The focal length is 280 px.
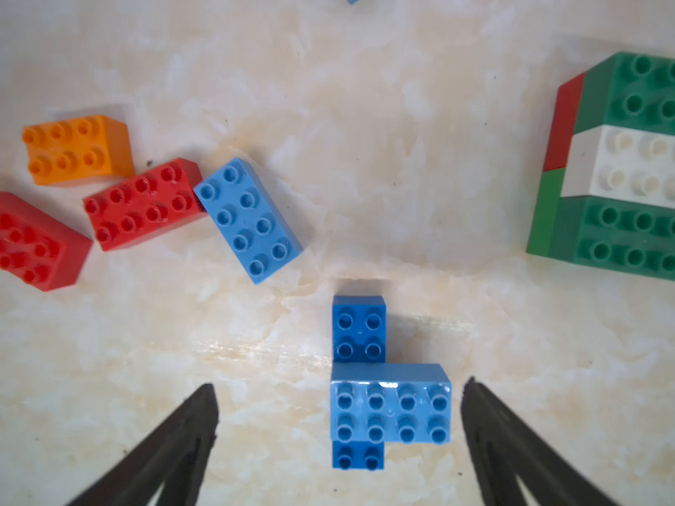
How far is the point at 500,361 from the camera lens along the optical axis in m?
0.182

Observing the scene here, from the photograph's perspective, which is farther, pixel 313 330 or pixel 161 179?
pixel 313 330

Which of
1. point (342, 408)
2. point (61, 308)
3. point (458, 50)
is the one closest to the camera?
point (342, 408)

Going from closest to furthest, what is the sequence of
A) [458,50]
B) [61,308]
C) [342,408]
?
[342,408] → [458,50] → [61,308]

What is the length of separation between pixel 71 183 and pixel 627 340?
357 mm

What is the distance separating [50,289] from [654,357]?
0.378 m

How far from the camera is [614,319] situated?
177 mm

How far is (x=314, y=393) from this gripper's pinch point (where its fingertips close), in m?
0.101

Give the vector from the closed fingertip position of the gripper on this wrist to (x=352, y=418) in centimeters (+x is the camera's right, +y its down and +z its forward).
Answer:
(0.6, 3.0, 5.0)

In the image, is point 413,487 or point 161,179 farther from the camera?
point 413,487

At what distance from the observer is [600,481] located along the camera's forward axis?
188 millimetres

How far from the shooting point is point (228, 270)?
183 mm

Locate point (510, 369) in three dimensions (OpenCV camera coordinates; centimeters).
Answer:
(11.2, 7.0, 18.2)

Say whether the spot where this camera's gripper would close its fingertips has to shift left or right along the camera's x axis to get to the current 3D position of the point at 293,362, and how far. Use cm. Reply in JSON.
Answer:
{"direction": "left", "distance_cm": 3.1}

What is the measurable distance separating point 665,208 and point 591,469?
0.163 metres

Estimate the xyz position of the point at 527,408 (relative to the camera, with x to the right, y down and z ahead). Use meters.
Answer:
(0.124, 0.094, 0.185)

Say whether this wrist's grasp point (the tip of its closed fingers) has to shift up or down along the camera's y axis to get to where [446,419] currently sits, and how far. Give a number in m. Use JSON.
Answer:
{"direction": "down", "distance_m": 0.030}

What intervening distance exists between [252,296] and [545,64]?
8.76 inches

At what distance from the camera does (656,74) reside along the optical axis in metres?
0.126

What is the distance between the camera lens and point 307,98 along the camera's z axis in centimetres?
17.1

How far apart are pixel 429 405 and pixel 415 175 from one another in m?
0.120

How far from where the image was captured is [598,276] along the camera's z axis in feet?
0.572

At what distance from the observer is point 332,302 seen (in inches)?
7.18

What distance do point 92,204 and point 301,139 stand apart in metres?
0.126

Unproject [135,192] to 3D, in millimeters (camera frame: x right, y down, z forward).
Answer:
(-115, -32, 163)

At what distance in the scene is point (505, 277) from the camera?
177 millimetres
